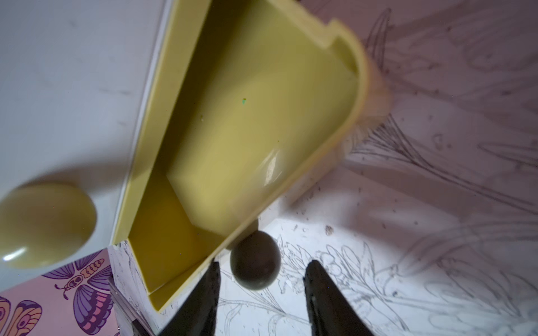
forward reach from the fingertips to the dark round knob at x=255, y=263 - 0.007 metres
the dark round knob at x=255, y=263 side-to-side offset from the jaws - left by 0.005 metres
